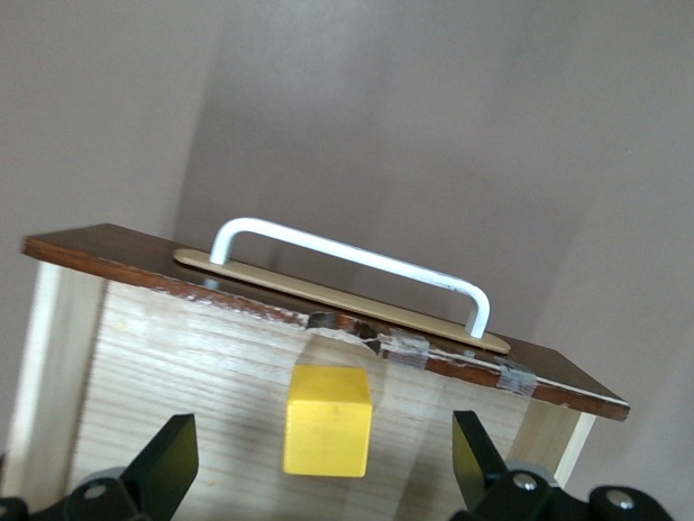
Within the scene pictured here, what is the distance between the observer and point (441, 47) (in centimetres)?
35.5

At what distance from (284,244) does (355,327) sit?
0.563 ft

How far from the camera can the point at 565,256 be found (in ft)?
1.32

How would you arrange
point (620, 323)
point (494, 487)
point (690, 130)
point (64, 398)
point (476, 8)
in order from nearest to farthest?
point (494, 487)
point (64, 398)
point (476, 8)
point (690, 130)
point (620, 323)

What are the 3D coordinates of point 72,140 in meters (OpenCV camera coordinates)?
(-0.229, -0.100, 0.364)

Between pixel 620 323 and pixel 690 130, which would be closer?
pixel 690 130

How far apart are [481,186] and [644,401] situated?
0.949 feet

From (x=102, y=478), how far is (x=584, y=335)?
43.0cm

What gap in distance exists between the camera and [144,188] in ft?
1.23

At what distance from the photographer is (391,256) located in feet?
1.30

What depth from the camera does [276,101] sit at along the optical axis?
36.2 cm

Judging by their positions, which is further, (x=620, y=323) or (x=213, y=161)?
(x=620, y=323)

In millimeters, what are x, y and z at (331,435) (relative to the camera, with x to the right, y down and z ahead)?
(-9, 100, 248)

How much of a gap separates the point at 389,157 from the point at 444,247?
0.313 ft

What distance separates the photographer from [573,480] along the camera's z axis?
1.509 feet

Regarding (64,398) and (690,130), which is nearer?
(64,398)

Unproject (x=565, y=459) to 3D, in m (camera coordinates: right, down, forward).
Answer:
(0.133, 0.122, 0.260)

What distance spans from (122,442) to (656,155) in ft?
1.61

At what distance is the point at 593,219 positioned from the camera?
1.289ft

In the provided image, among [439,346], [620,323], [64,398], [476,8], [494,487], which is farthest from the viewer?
[620,323]

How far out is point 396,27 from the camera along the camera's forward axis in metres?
0.35

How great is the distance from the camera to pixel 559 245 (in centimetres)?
39.8

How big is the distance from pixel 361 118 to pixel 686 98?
0.28 meters
